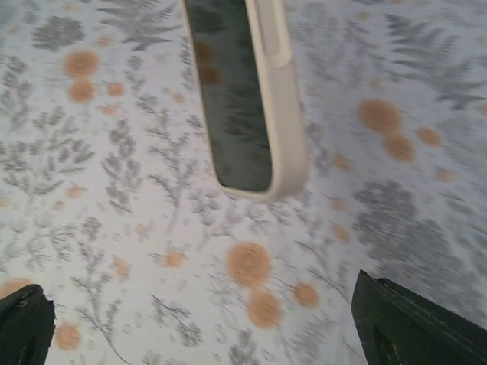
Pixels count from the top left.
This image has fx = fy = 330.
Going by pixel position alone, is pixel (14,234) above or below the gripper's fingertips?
Above

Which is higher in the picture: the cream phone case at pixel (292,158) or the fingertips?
The cream phone case at pixel (292,158)

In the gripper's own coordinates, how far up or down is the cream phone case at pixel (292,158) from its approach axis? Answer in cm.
3.6 centimeters up

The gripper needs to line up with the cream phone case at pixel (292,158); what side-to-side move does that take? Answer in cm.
2.5 centimeters right

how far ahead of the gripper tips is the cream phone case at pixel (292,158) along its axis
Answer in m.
Approx. 0.022 meters

